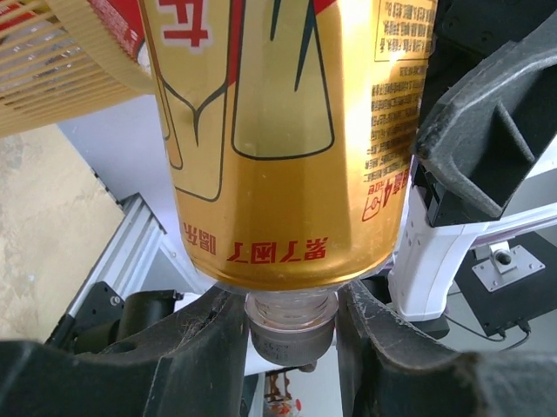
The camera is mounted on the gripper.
**Question:** How far back from the lens is pixel (x=150, y=286)?
a: 26.4 inches
b: 5.6 inches
c: 12.1 inches
**Answer:** a

**Question:** How far back from the lens is pixel (x=238, y=295)?
a: 1.0 inches
b: 0.5 inches
c: 4.4 inches
d: 2.1 inches
**Answer:** c

**Question:** How far back from the lens is pixel (x=31, y=188)?
a: 14.1 inches
b: 20.3 inches
**Answer:** b

